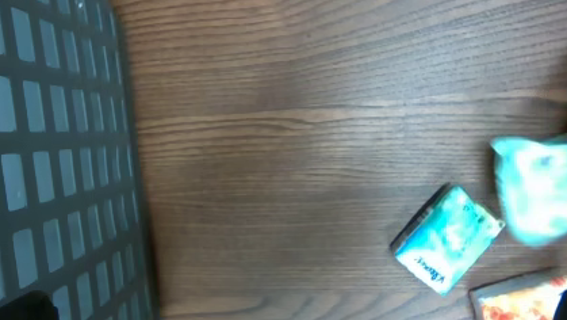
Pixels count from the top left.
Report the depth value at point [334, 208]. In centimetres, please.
37.6 centimetres
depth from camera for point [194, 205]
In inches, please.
15.4 inches
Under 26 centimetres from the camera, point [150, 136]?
no
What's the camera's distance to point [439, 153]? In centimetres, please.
36.1 centimetres
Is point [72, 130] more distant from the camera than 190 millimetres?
yes
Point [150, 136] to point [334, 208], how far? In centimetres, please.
17.4 centimetres
